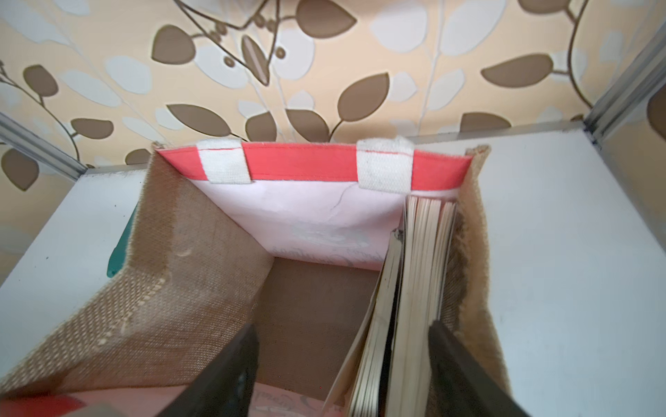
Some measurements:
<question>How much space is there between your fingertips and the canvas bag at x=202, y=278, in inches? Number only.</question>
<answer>7</answer>
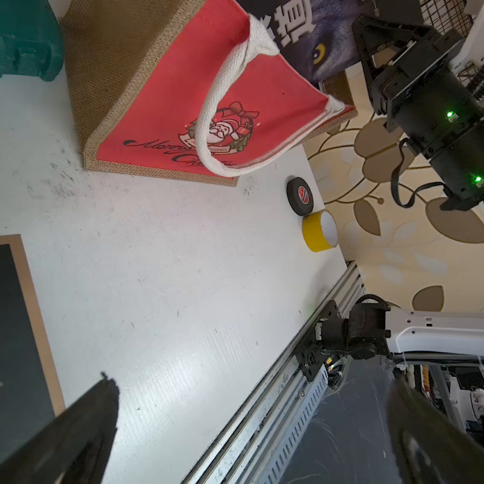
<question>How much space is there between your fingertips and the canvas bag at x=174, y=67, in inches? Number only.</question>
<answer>9</answer>
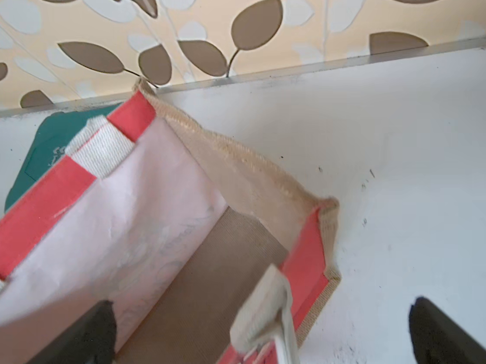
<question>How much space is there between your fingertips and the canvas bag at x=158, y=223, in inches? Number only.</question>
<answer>10</answer>
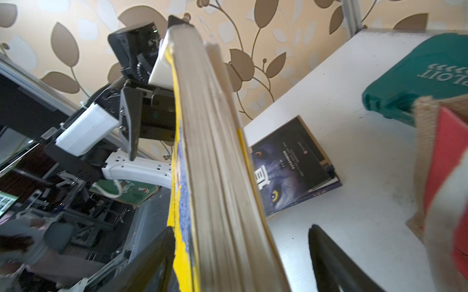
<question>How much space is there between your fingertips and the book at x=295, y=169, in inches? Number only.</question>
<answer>10</answer>
